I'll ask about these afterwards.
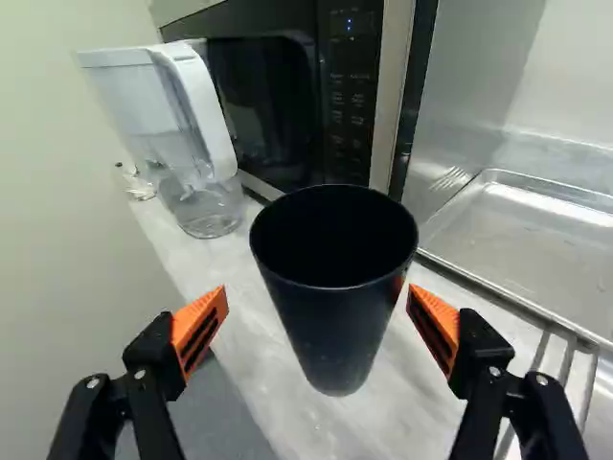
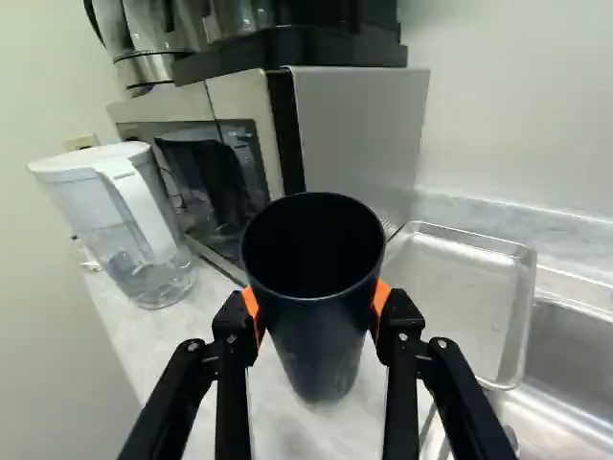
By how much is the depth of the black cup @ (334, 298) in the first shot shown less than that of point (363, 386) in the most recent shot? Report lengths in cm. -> 16.8 cm
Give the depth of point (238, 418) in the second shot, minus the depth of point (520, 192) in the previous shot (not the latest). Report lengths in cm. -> -31.7 cm
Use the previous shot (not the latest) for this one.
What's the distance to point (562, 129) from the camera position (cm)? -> 37.8 cm
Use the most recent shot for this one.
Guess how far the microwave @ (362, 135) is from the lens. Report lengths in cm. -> 27.3 cm
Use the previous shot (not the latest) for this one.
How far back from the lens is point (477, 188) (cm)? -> 42.0 cm
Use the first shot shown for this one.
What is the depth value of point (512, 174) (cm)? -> 41.9 cm
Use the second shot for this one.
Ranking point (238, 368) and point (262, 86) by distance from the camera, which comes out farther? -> point (262, 86)
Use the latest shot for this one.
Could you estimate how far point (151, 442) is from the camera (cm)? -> 7.9 cm
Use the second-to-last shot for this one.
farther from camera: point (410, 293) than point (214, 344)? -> no
